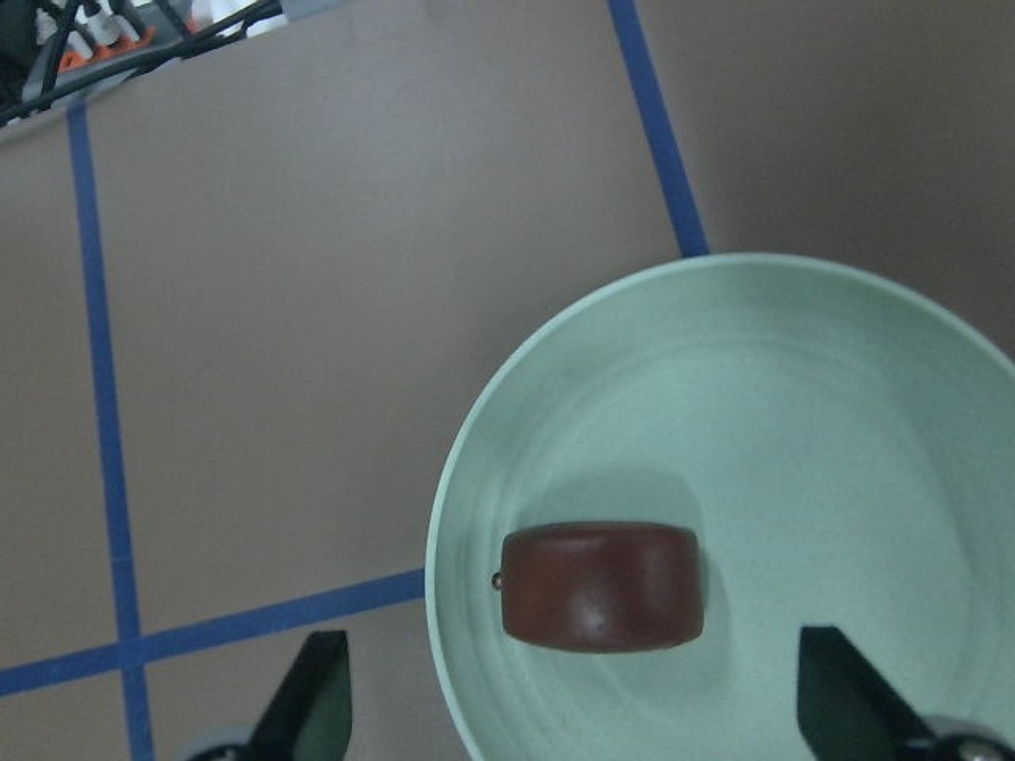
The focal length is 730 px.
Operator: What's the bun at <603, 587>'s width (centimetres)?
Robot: 3.7 centimetres.
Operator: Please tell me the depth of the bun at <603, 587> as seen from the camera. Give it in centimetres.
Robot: 21.2 centimetres.
